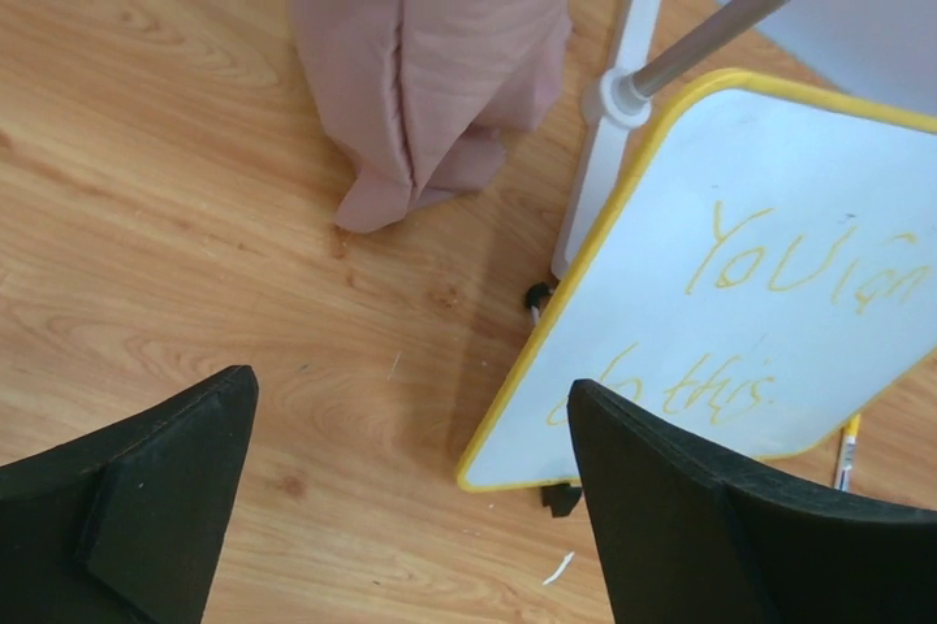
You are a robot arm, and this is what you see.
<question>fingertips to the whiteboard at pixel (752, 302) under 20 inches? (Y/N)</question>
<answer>Y</answer>
